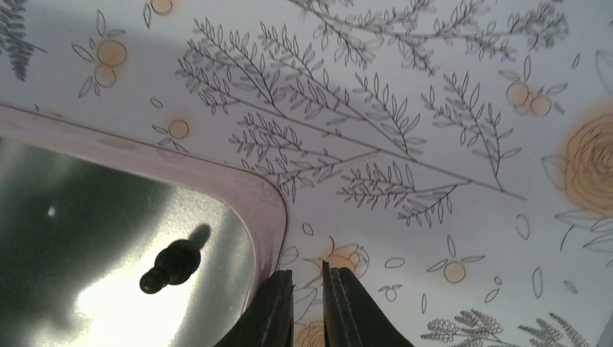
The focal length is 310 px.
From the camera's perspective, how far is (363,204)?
0.131m

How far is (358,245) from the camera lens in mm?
132

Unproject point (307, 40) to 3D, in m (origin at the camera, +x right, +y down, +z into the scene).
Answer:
(0.000, -0.056, 0.127)

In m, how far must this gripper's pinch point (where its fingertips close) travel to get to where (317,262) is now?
0.038

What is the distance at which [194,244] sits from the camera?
126 mm

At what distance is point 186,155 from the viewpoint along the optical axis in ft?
0.433

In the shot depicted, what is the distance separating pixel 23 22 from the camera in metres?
0.131

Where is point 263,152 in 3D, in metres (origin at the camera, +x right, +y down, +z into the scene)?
(-0.019, -0.010, 0.131)

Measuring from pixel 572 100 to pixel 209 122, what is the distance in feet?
0.490

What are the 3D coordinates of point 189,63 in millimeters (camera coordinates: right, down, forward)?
(-50, -47, 130)

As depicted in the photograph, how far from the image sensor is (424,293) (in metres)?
0.132

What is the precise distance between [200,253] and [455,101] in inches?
4.78

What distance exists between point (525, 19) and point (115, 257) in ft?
0.638

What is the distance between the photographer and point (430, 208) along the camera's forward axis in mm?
130

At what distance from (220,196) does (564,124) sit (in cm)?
14.2

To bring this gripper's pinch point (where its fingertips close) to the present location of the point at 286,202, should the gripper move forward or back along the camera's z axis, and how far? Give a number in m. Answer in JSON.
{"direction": "forward", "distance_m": 0.037}

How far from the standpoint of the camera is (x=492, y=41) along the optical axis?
4.91 inches

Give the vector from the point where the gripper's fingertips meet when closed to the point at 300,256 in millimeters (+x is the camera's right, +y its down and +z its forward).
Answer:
(-5, 0, 38)

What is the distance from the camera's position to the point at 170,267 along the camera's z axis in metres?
0.121

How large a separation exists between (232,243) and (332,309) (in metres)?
0.063

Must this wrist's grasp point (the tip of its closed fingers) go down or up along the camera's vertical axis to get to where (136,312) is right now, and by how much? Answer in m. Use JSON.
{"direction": "down", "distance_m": 0.024}

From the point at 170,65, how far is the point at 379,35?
0.287ft
